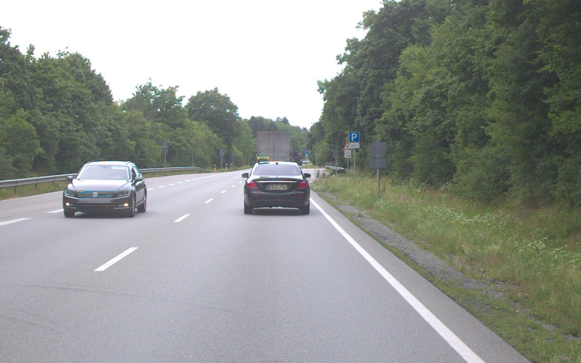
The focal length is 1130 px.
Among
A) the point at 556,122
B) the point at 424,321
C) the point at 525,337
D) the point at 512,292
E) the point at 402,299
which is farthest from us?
the point at 556,122

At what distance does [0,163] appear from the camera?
55.8 metres

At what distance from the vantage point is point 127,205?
1183 inches

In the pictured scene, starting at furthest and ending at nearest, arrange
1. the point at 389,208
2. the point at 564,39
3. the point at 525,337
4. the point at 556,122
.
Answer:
the point at 389,208
the point at 556,122
the point at 564,39
the point at 525,337

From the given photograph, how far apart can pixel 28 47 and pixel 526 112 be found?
4622 centimetres

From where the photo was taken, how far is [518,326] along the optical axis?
10.5 m

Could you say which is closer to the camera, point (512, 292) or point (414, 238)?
point (512, 292)

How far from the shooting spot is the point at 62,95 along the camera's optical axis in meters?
77.7

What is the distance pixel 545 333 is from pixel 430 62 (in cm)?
5039

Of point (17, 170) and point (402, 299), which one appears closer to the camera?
point (402, 299)

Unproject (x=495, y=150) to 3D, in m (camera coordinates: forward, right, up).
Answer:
(38.19, 6.94, 1.05)

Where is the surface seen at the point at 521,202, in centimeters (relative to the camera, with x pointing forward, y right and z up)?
(3319, 678, -62)

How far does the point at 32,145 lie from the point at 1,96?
421 inches

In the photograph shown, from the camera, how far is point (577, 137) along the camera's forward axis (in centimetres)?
2961

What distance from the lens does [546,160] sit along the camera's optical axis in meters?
30.4

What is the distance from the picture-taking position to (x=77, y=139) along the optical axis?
76.8m

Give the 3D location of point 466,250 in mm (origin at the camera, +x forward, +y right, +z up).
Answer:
(18992, 2958, -1149)

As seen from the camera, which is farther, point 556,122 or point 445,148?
point 445,148

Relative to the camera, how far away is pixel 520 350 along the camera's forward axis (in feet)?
29.5

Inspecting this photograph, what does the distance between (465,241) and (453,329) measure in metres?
9.51

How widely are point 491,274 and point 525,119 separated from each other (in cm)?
1766

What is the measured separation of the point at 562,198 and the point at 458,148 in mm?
24719

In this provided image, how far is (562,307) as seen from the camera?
1133cm
